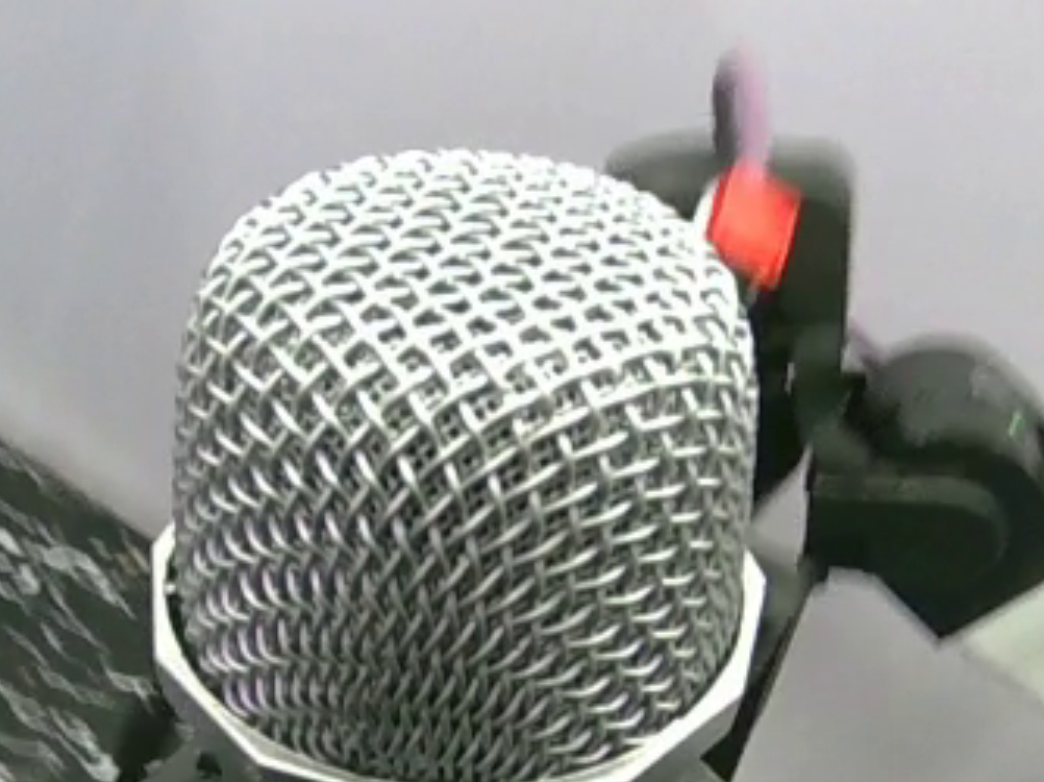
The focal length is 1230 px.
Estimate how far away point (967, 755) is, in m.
0.77
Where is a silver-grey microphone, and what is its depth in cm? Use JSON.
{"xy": [457, 580], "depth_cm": 7.6}
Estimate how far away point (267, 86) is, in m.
0.70
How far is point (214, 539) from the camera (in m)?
0.08
